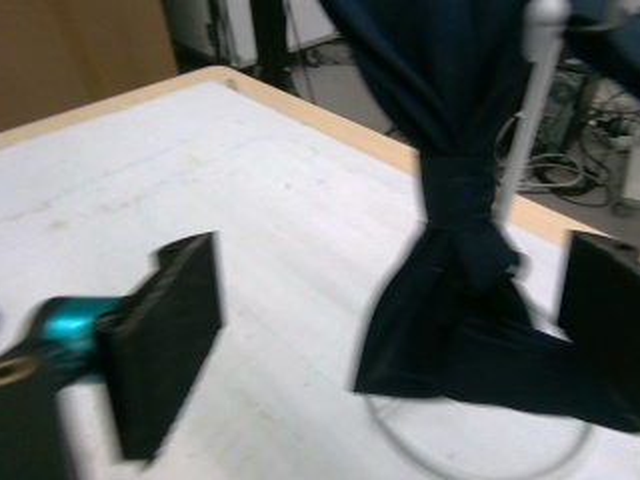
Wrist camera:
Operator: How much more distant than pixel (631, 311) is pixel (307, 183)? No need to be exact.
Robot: 334 millimeters
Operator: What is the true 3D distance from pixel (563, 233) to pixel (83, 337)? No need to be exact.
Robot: 389 millimeters
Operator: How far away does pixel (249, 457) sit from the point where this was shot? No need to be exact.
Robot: 226 millimeters
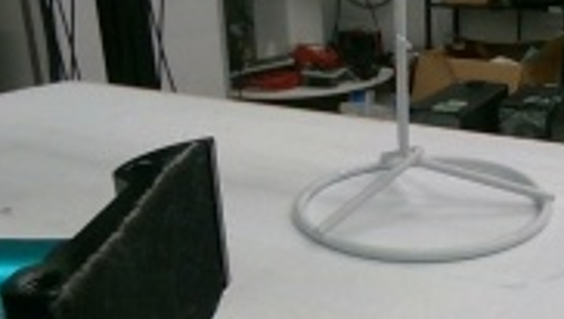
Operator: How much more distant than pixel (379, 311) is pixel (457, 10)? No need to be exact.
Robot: 2965 millimeters
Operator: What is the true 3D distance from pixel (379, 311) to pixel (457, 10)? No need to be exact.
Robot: 3179 millimeters
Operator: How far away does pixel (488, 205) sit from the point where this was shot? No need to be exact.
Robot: 348 millimeters
